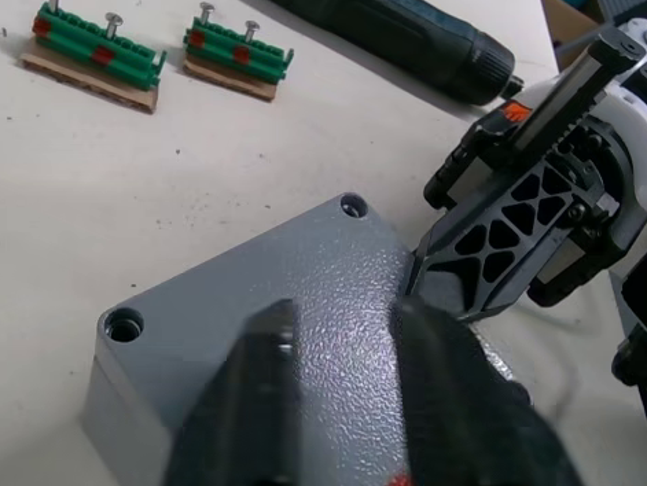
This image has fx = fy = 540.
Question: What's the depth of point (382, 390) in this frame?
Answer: About 12.2 cm from the camera.

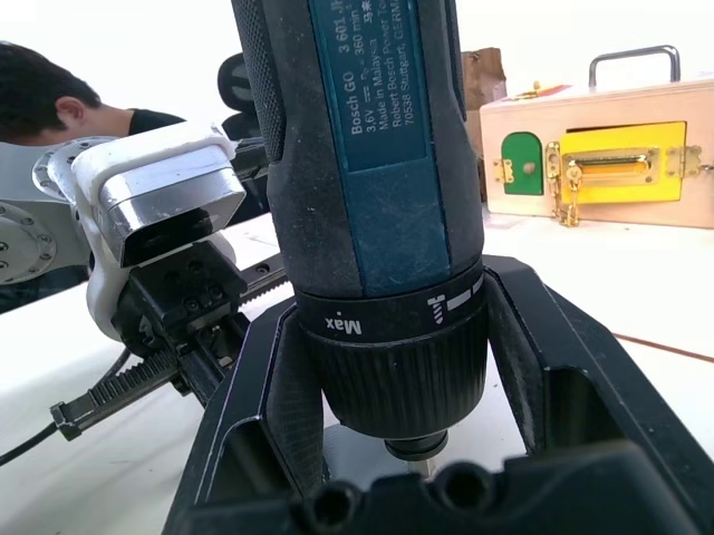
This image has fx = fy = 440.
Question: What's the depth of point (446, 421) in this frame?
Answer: About 8.5 cm from the camera.

